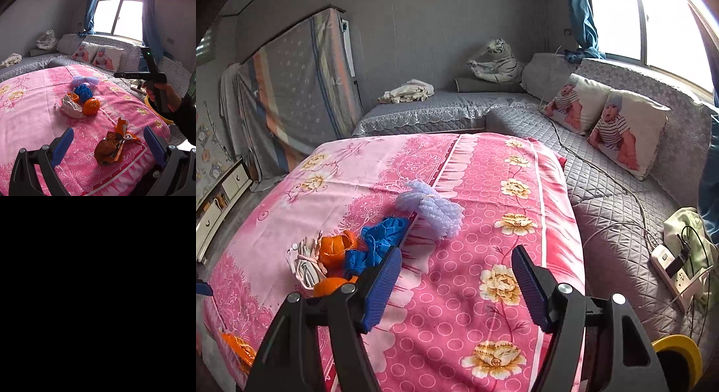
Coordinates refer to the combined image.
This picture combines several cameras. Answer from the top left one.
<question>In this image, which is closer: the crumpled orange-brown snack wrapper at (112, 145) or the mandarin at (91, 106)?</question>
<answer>the crumpled orange-brown snack wrapper</answer>
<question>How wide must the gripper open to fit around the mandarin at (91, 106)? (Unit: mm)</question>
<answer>47 mm</answer>
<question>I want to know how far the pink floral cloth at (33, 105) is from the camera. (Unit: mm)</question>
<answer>241 mm</answer>
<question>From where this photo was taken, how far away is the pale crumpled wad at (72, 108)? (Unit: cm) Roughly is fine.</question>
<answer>24 cm</answer>
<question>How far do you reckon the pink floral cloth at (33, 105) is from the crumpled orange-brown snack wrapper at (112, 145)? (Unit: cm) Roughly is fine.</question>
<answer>29 cm</answer>
